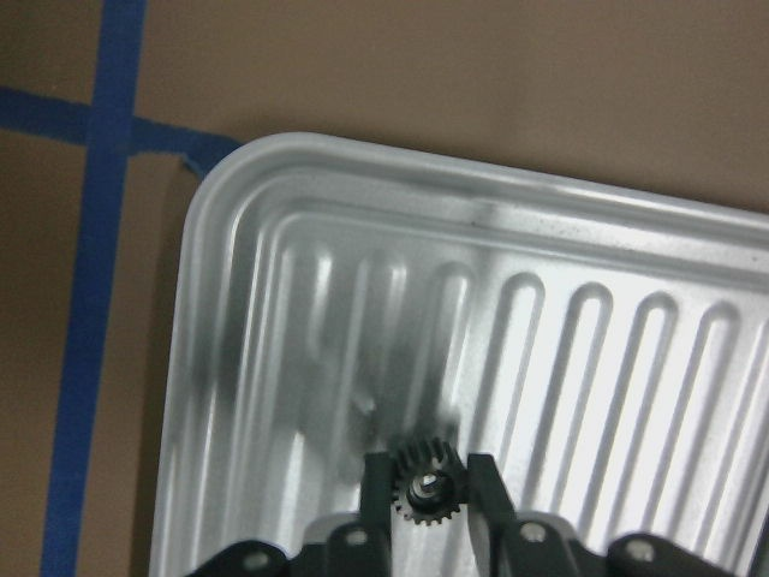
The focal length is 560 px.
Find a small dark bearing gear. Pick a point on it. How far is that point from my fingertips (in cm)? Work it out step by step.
Where the fingertips would meet: pixel (428, 489), depth ≈ 16.0 cm
Small dark bearing gear: pixel (430, 474), depth ≈ 15.0 cm
Forward = object depth - fingertip depth = 15.0 - 16.0 = -1.0 cm
Right of the fingertips ≈ 0.0 cm
Down from the fingertips ≈ -0.8 cm
Total distance = sqrt(forward^2 + right^2 + down^2) = sqrt((-1.0)^2 + 0.0^2 + (-0.8)^2) = 1.3 cm
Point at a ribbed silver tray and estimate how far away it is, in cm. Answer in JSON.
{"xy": [375, 295], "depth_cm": 15.4}
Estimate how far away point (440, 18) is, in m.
0.14
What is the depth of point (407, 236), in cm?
15.1
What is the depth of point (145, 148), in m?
0.14
